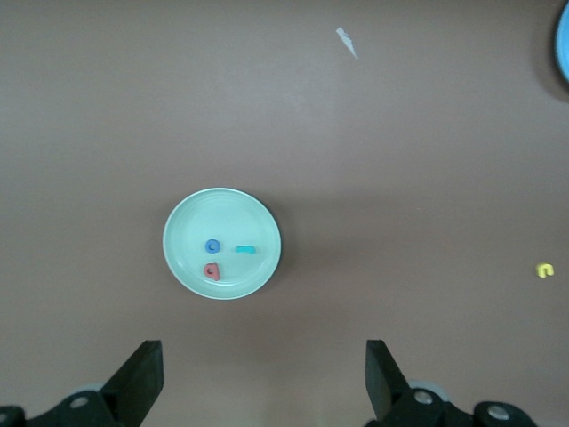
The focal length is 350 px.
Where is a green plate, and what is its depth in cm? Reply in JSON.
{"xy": [222, 236], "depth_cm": 60.1}
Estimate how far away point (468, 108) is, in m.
0.563
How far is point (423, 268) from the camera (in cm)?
62.5
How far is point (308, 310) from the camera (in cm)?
64.0
